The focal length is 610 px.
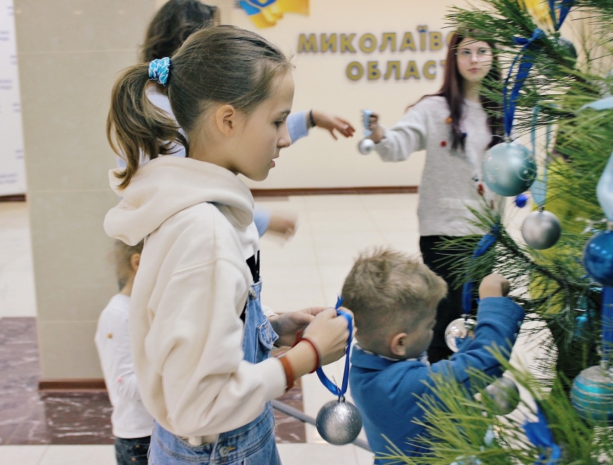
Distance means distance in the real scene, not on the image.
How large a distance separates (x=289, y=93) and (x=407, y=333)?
50 cm

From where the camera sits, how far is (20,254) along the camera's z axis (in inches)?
190

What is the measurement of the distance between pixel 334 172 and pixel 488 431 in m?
6.49

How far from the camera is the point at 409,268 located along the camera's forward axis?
3.79 feet

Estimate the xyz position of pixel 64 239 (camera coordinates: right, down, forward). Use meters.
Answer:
(-0.98, 0.03, 2.47)

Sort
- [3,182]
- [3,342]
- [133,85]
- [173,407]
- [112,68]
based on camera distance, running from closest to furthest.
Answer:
[173,407], [133,85], [112,68], [3,342], [3,182]

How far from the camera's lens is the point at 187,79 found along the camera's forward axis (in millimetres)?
925

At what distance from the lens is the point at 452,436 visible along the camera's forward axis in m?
0.53

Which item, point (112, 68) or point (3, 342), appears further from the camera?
point (3, 342)

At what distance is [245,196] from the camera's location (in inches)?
36.0

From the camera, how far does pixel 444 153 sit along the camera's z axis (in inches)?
83.4

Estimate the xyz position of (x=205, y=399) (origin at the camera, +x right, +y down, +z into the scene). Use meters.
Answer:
(-0.13, 0.21, 0.79)

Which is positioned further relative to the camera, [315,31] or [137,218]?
[315,31]

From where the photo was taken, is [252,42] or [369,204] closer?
[252,42]

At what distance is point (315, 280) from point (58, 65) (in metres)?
2.31

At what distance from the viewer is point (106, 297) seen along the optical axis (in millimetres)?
2547

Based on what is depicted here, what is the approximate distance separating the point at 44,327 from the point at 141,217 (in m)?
1.98

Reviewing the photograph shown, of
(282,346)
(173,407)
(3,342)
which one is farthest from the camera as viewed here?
(3,342)

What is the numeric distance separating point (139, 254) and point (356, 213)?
4.48 m

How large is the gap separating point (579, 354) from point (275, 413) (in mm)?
1939

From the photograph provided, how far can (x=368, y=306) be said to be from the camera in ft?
3.69

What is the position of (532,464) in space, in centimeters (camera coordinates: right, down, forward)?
(18, 18, 49)

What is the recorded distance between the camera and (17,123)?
6.30 m
